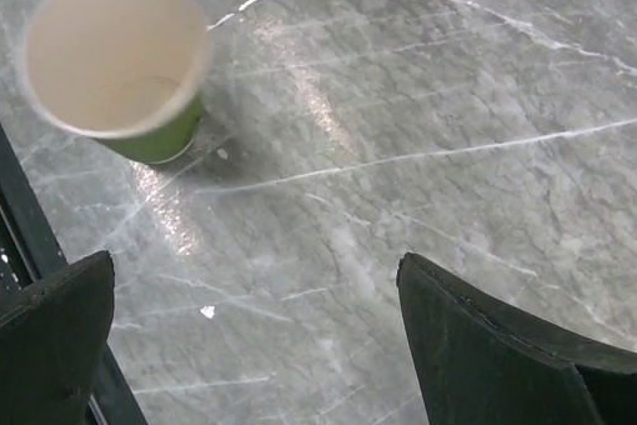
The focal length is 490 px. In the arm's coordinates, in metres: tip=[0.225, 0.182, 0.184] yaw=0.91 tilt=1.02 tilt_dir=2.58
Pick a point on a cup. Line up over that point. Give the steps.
Cup: at (119, 10)
Where the gripper would land: (307, 266)
Error right in the image ≈ -0.091 m
Error up in the image ≈ 0.133 m
Image right, in the arm's axes = (cos(yaw), sin(yaw)) = (cos(0.91), sin(0.91)) = (0.614, 0.790)
Image up, in the arm's axes = (-sin(yaw), cos(yaw)) = (-0.790, 0.614)
Move = error right × image right + error up × image up = -0.091 × (0.614, 0.790) + 0.133 × (-0.790, 0.614) = (-0.161, 0.010) m
Target = tip + move = (0.225, 0.182) + (-0.161, 0.010) = (0.064, 0.192) m
Distance to move = √((-0.161)² + 0.010²) = 0.161 m
Lined up already (within 0.02 m)? 0.161 ≥ 0.02, so no
